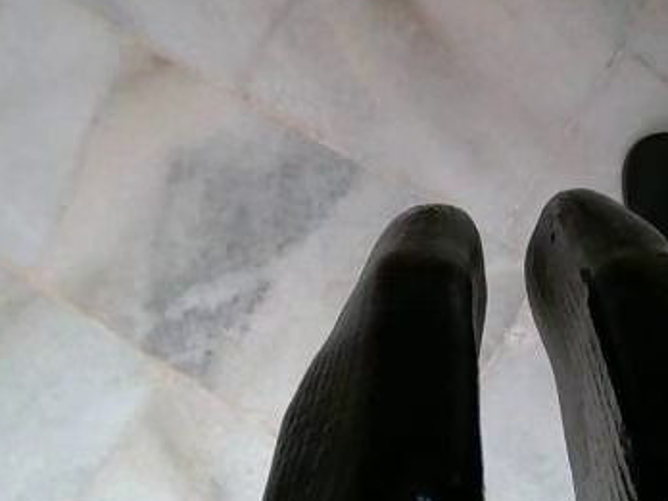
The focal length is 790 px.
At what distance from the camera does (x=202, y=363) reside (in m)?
0.77

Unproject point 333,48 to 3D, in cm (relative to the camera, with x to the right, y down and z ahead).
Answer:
(0.0, -18.3, 70.5)

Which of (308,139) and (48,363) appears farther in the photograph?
(48,363)

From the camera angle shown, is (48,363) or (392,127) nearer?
(392,127)

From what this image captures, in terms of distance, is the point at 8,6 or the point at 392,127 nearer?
the point at 392,127

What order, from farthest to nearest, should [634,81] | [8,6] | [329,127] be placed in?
[8,6]
[329,127]
[634,81]

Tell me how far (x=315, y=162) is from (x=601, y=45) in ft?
0.90

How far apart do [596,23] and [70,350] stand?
586 millimetres

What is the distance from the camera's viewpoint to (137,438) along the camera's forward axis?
2.627ft

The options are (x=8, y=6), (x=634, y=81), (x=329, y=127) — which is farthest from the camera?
(x=8, y=6)

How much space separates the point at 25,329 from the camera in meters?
0.83

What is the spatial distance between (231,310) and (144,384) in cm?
11.6

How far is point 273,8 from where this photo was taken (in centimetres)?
72.1

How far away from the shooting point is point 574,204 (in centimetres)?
9.3

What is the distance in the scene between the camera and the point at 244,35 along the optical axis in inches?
28.81

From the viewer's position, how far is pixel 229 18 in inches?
28.96

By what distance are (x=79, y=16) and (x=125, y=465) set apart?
43.8cm

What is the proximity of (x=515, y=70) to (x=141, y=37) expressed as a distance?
0.36 metres

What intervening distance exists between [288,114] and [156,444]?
13.36 inches

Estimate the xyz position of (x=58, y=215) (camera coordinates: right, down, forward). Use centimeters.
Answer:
(-26.6, -3.6, 81.0)

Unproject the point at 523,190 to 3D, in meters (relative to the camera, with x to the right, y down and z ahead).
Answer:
(0.164, -0.051, 0.660)

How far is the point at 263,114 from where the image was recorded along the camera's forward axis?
0.73 m

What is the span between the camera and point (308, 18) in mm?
711
